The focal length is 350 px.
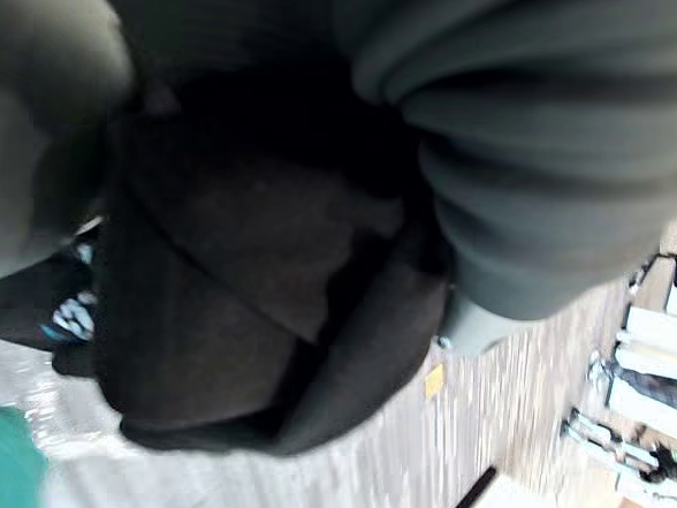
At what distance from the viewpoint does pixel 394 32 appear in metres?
0.078

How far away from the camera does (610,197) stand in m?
0.096

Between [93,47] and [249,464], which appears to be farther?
[249,464]

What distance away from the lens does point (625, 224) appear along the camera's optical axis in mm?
103

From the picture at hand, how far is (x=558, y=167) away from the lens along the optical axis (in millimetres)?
93

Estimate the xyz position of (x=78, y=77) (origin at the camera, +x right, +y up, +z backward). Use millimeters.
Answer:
(-100, 68, -136)

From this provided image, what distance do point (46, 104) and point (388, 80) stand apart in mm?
127

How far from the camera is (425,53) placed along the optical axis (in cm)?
7.5

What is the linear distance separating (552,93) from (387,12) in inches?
1.59

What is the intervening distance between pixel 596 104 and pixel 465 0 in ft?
0.101

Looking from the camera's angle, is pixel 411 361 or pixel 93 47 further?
pixel 93 47

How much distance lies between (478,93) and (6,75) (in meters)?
0.154

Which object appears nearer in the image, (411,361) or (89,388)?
(411,361)

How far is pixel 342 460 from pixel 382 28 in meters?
1.341

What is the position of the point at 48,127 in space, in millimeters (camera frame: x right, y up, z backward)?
(-110, 48, -133)

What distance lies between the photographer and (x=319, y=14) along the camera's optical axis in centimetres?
10.7

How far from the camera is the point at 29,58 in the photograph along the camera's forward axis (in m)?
0.123

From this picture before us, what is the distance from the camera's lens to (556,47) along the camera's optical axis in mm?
66

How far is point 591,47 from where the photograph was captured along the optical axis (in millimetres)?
56

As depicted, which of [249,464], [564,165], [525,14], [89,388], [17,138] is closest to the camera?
[525,14]

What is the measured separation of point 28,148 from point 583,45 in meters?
0.172

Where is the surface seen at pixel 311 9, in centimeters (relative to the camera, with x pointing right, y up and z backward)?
(-0.8, 7.3, -10.6)

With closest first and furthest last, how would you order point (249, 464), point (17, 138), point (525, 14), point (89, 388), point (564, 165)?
point (525, 14)
point (564, 165)
point (17, 138)
point (89, 388)
point (249, 464)
